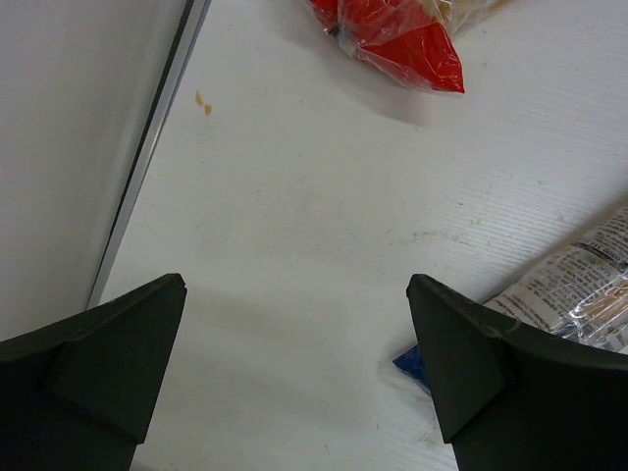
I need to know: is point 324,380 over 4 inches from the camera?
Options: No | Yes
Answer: Yes
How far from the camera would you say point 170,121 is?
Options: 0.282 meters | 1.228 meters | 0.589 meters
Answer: 0.282 meters
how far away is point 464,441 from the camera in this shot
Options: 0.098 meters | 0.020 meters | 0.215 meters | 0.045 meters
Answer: 0.098 meters
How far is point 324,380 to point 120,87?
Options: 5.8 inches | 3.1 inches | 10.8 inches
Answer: 10.8 inches
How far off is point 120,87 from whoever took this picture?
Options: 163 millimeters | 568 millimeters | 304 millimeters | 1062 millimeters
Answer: 304 millimeters
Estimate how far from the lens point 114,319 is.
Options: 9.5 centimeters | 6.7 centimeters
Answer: 9.5 centimeters
